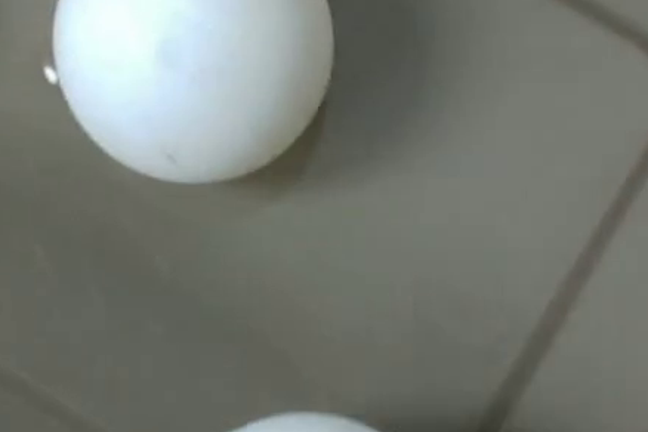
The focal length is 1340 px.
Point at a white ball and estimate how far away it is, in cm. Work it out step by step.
Pixel: (191, 40)
Edge pixels: (54, 42), (332, 42)
Span in the image = 332 − 54 = 278 px
Real span ≈ 3.9 cm
Distance from the camera = focal length × real span ÷ span in the image = 1340 × 3.9 ÷ 278 = 18.8 cm
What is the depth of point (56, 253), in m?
0.21
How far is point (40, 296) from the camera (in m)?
0.21
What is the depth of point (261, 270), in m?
0.21
